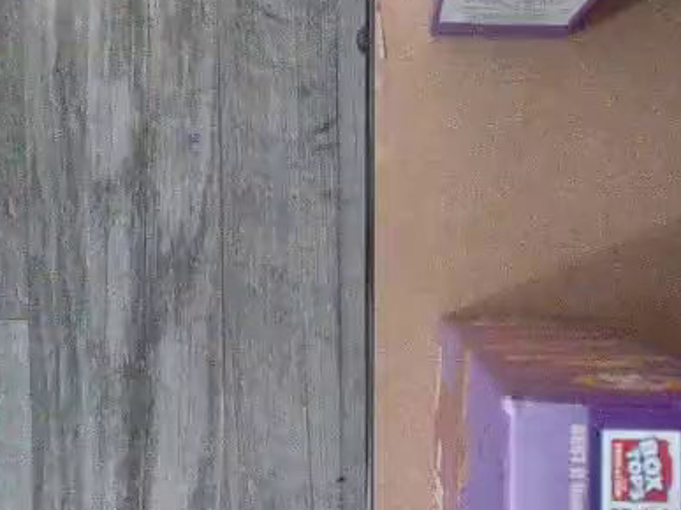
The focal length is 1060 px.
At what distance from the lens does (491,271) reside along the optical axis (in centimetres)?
36.3

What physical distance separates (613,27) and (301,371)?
0.602ft

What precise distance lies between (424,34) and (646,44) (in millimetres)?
76

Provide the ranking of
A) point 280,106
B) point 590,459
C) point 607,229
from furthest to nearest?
point 280,106, point 607,229, point 590,459

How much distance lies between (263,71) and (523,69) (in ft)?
0.393

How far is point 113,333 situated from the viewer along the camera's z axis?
439 millimetres

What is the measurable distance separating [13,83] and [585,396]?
1.095 ft

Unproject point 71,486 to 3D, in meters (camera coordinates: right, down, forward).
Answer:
(-0.108, 0.094, 0.440)

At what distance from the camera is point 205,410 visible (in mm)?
438

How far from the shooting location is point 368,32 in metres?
0.377

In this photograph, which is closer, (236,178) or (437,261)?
(437,261)

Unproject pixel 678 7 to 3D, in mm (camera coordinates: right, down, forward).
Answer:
(115, -84, 358)

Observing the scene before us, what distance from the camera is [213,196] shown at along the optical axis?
437 mm

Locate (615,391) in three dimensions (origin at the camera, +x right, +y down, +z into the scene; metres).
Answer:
(0.045, 0.022, 0.169)

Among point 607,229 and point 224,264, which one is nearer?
point 607,229

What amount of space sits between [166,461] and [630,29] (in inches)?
9.75

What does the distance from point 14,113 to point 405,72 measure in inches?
6.61

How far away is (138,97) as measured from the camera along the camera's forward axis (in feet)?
1.436

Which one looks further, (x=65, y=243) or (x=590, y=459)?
(x=65, y=243)

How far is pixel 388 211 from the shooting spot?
365mm

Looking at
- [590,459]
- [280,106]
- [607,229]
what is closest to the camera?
[590,459]

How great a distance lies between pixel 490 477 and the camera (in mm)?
187

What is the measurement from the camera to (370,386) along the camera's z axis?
0.373m
